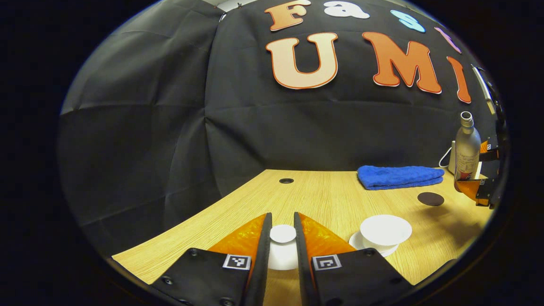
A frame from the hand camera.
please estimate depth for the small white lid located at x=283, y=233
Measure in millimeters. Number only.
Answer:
102
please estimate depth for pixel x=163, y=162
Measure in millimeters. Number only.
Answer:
463
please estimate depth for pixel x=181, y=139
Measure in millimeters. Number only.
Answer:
542
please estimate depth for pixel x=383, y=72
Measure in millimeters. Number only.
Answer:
400
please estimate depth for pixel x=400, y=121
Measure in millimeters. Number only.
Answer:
435
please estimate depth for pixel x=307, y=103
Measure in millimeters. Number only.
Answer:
572
